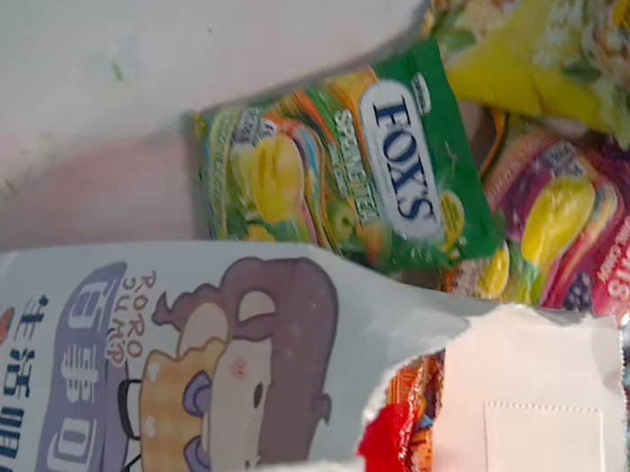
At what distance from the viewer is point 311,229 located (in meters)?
0.346

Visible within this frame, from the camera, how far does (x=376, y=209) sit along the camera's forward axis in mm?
351

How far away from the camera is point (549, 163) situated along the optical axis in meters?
0.362

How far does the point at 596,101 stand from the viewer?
35.4 centimetres

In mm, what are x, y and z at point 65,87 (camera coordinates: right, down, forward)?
(-177, -94, 423)

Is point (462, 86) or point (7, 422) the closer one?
point (7, 422)

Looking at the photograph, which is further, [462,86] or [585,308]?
[462,86]

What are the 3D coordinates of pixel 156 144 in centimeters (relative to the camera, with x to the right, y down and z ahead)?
(-11.0, -5.5, 40.8)

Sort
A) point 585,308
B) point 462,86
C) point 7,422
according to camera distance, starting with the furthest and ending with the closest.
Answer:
point 462,86, point 585,308, point 7,422

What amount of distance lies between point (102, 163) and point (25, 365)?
0.221 meters

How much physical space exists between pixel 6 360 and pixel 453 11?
33.3 centimetres

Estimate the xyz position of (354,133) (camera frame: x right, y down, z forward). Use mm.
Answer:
(22, -55, 376)

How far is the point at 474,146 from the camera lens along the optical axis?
1.297 ft

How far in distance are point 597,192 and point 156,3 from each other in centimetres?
31.9

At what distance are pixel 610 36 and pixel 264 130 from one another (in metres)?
0.205

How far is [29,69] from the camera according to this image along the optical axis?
0.428m

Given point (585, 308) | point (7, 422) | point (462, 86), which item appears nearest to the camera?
point (7, 422)

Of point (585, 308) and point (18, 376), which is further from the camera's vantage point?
point (585, 308)

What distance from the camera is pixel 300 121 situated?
1.233ft

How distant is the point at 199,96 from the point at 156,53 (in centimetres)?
4.6

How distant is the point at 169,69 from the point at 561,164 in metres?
0.263

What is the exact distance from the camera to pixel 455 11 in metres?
0.411

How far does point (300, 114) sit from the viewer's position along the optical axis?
0.377 metres
